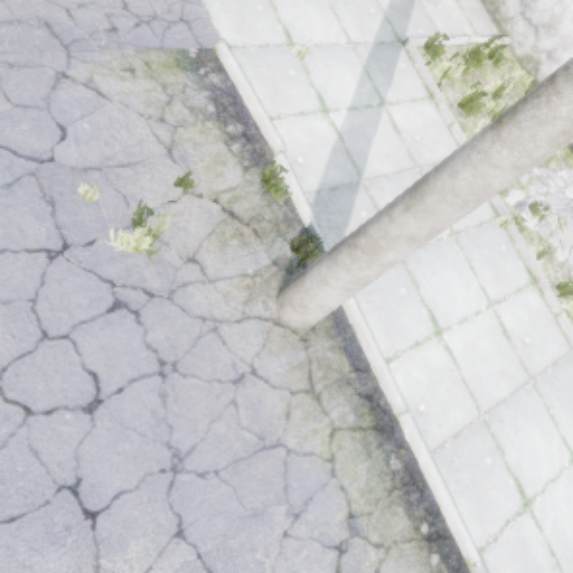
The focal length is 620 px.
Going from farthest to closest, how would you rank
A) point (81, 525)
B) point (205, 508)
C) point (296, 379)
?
1. point (296, 379)
2. point (205, 508)
3. point (81, 525)

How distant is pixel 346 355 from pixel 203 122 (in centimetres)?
283

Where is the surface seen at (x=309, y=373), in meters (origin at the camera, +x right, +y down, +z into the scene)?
(0.26, 0.79, 6.07)

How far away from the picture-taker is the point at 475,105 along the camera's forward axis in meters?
8.51

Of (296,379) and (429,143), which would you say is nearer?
(296,379)

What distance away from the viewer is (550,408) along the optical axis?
7.29 meters

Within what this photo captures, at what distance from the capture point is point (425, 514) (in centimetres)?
607

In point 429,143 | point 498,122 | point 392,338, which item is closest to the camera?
point 498,122

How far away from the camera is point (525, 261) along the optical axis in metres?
8.03

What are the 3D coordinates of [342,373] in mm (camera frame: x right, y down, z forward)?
(590, 820, 6220)

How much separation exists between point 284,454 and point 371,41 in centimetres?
571

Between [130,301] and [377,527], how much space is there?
2946mm

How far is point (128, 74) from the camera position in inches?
251

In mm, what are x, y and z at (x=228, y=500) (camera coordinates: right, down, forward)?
(-402, 1660, 5362)

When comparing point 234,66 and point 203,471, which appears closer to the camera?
point 203,471

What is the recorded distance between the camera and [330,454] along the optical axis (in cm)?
587

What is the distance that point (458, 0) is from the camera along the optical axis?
9864 mm

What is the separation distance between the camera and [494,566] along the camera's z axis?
6.19 metres

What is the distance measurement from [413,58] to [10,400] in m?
6.65

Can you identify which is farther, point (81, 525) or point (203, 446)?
point (203, 446)

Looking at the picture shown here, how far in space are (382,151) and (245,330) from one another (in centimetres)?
312

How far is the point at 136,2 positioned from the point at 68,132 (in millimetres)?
1978

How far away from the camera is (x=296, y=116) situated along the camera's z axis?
23.5ft
